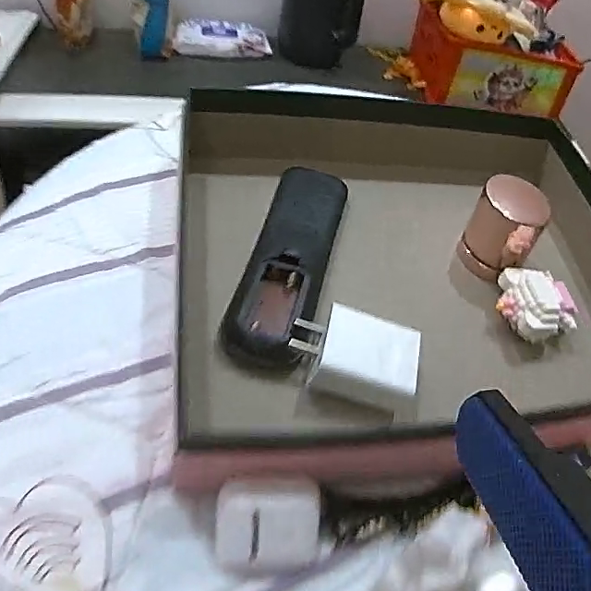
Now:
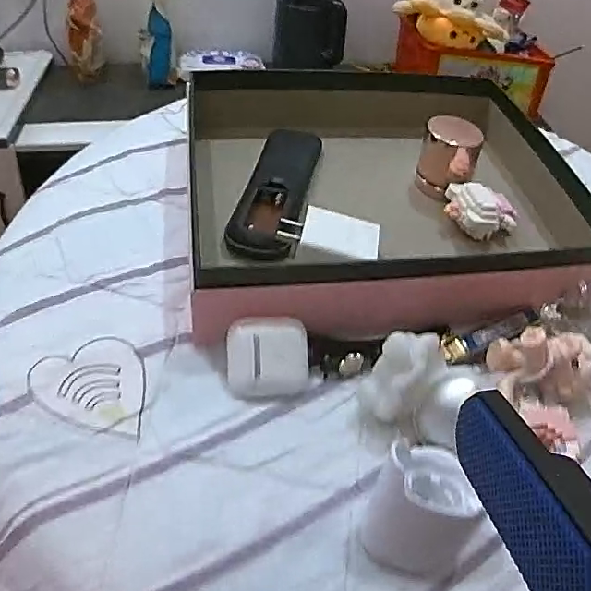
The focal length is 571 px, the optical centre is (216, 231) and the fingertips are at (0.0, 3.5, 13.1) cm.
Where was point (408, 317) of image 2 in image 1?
[447, 470]
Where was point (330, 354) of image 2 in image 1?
[346, 520]
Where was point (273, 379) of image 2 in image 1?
[274, 558]
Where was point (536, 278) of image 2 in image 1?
out of view
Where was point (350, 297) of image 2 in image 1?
[382, 459]
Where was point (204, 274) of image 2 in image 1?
[193, 430]
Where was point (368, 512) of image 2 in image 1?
out of view
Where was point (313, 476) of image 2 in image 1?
out of view
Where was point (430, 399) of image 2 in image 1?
out of view
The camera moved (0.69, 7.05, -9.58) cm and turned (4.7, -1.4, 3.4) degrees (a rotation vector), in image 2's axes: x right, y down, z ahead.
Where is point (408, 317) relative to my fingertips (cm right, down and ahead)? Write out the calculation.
Match in image 1: (447, 470)
Lens distortion: too large to triangulate
Estimated depth ~ 31.4 cm
Right of the camera ~ 11.1 cm
Down from the camera ~ 5.0 cm
Offset = (right, down, depth) - fingertips = (11.1, 5.0, 31.4) - (0.0, 3.5, 13.1) = (11.1, 1.5, 18.3) cm
Is that point where the fingertips would close? no
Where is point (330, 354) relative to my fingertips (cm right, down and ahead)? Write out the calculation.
Match in image 1: (346, 520)
Lens distortion: too large to triangulate
Estimated depth ~ 30.3 cm
Right of the camera ~ 6.2 cm
Down from the camera ~ 6.7 cm
Offset = (right, down, depth) - fingertips = (6.2, 6.7, 30.3) - (0.0, 3.5, 13.1) = (6.2, 3.2, 17.2) cm
Is that point where the fingertips would close? no
